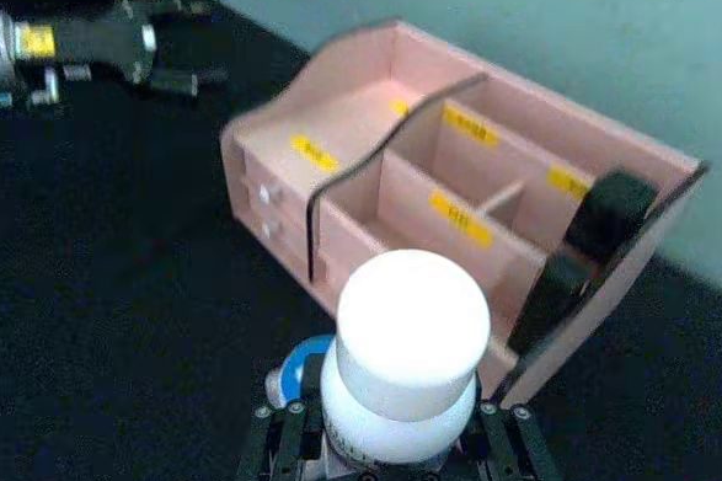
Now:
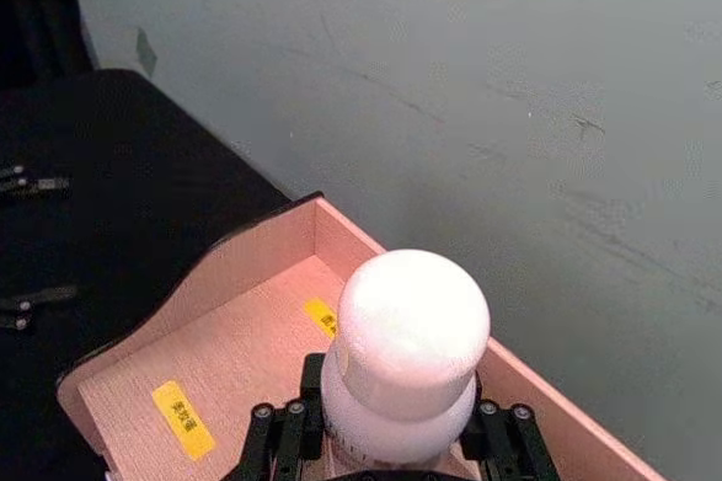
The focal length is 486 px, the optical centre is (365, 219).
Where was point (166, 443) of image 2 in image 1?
[305, 162]
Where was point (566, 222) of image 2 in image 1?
[586, 30]
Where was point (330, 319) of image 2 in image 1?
[407, 111]
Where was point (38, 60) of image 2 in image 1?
out of view
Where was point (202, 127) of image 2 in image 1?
[269, 30]
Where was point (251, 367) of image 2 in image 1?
[355, 131]
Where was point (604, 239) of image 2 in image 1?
[615, 37]
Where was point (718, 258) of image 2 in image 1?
[696, 28]
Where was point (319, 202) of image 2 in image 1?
[398, 26]
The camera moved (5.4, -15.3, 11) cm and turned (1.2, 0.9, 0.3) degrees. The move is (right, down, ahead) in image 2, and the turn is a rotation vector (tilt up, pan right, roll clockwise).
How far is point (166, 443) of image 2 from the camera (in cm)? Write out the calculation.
In image 1: (305, 162)
Lens distortion: small
Corrected for the turn = (305, 162) rotated by (-1.2, -0.9, -0.3) degrees = (297, 173)
Parallax in y = 173 - 443 = -270 px
Pixels from centre = 173 - 219 = -46 px
Depth = (focal length × move down - pixels from centre × move ahead) / parallax = (486 × (-15.3) - (-46) × 11) / (-270) = (-7435.8 - (-506)) / (-270) = -6929.8 / (-270) = 25.7 cm
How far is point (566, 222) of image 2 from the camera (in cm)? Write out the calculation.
In image 1: (586, 30)
Lens distortion: small
Corrected for the turn = (586, 30) rotated by (-1.2, -0.9, -0.3) degrees = (574, 42)
Parallax in y = 42 - 222 = -180 px
Pixels from centre = 42 - 219 = -177 px
Depth = (focal length × move down - pixels from centre × move ahead) / parallax = (486 × (-15.3) - (-177) × 11) / (-180) = (-7435.8 - (-1947)) / (-180) = -5488.8 / (-180) = 30.5 cm
